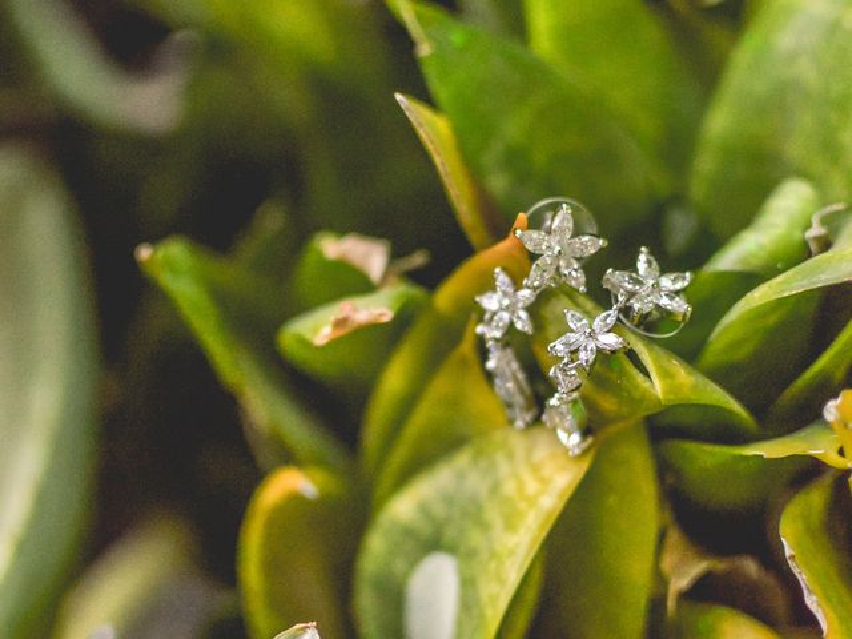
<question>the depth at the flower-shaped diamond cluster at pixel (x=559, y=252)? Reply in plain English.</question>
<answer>That's 0.166 m.</answer>
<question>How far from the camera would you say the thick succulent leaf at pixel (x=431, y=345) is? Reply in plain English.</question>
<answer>The depth is 0.185 m.</answer>
